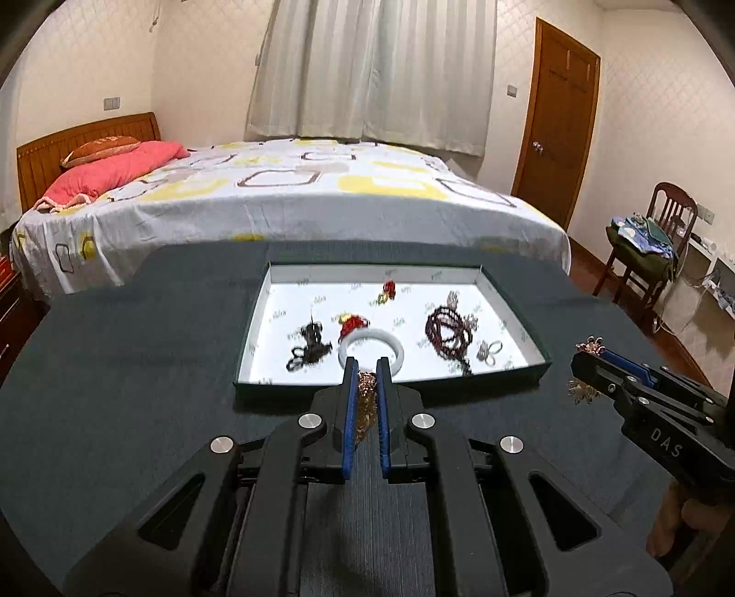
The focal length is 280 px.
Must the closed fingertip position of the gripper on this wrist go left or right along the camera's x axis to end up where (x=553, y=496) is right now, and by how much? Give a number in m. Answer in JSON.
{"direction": "right", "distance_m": 0.046}

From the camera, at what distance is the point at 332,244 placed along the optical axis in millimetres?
555

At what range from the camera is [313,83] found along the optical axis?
55.01 inches

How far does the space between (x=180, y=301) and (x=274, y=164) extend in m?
0.729

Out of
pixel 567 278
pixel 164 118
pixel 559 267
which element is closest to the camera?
pixel 567 278

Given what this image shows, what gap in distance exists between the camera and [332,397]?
0.093m

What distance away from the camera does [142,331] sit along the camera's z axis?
0.282 metres

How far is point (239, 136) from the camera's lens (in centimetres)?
161.2

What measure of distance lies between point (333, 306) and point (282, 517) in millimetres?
323

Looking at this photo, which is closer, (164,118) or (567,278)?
(567,278)

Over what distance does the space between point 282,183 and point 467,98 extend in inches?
65.23

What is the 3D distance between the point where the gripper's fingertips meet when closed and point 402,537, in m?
0.144

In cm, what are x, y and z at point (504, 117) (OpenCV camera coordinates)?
(102.8, -135.9, 164.3)

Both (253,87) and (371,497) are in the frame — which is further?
(253,87)

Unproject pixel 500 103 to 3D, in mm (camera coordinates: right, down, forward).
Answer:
(988, -1449, 1577)

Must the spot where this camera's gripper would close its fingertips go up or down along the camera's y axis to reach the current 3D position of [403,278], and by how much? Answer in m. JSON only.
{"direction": "up", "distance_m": 0.063}

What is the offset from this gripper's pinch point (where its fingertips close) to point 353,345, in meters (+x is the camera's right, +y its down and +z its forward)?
(-0.016, 0.018, 0.179)

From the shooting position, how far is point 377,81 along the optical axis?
145.0 cm

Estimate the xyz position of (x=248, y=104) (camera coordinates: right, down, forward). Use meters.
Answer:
(-0.822, -1.329, 1.489)

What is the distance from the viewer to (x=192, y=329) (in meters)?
0.299

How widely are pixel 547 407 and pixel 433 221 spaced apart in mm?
449

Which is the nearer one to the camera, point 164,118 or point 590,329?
point 590,329

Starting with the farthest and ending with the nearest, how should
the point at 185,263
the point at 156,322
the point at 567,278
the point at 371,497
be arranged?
the point at 567,278 > the point at 185,263 > the point at 156,322 > the point at 371,497

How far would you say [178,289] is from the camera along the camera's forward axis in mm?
360

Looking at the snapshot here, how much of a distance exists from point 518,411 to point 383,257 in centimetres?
36.0

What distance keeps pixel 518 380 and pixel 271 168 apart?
0.893 metres

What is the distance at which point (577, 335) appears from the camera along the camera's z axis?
14.01 inches
